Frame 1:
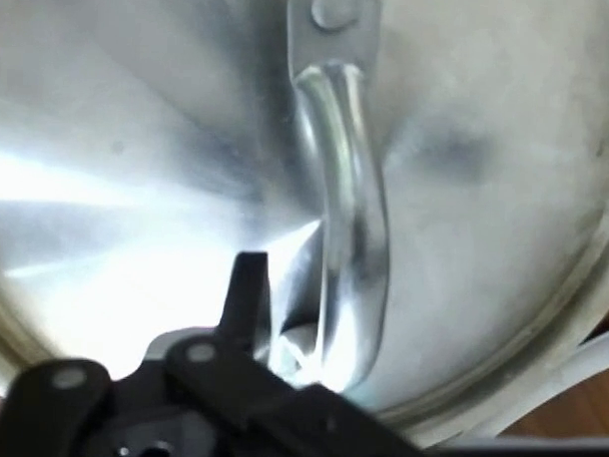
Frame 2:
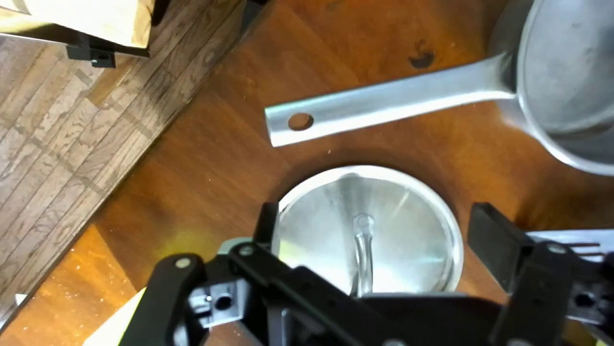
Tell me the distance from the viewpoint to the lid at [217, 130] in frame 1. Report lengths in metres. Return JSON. {"value_m": 0.170}
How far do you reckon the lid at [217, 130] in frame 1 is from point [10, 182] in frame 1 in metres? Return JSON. {"value_m": 0.047}
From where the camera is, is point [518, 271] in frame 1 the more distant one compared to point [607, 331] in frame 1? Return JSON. {"value": false}
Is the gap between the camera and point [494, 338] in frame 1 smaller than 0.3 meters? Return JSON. {"value": true}
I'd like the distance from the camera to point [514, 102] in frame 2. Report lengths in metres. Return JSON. {"value_m": 0.210}
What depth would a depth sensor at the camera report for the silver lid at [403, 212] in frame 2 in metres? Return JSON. {"value_m": 0.325}
